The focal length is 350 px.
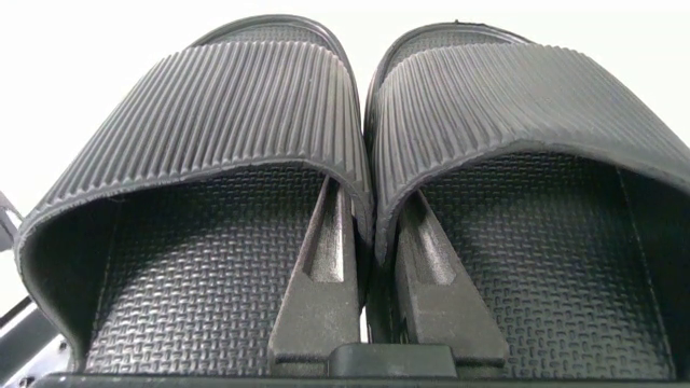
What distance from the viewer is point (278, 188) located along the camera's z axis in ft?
0.40

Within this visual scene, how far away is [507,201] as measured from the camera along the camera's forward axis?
0.390 feet

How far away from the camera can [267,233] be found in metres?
0.11

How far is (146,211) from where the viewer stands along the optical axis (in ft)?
0.35

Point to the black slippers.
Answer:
(248, 119)

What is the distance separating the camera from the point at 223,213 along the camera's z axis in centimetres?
11.3

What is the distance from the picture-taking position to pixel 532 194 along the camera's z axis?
0.405 feet
